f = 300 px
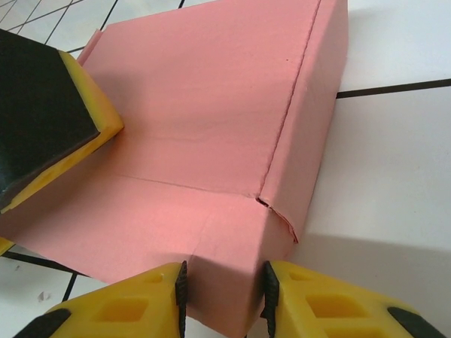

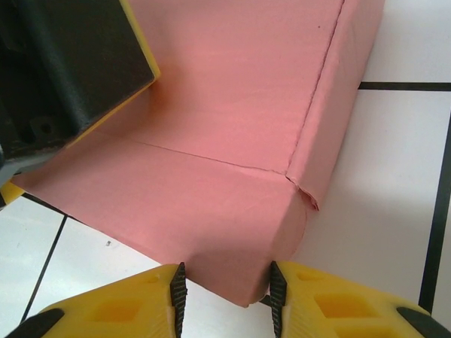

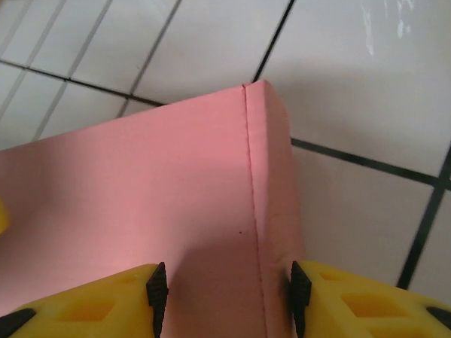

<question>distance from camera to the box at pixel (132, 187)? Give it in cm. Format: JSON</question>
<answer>{"value_cm": 11.2}</answer>
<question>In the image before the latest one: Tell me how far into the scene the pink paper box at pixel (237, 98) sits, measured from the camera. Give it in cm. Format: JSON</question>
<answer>{"value_cm": 11.1}</answer>
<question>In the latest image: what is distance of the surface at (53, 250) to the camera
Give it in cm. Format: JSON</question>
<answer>{"value_cm": 12.5}</answer>
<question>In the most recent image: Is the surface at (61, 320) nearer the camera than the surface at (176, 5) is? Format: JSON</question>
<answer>{"value": true}</answer>
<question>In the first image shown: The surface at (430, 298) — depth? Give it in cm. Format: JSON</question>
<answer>{"value_cm": 9.3}</answer>
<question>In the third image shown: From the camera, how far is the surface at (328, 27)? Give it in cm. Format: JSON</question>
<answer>{"value_cm": 15.9}</answer>
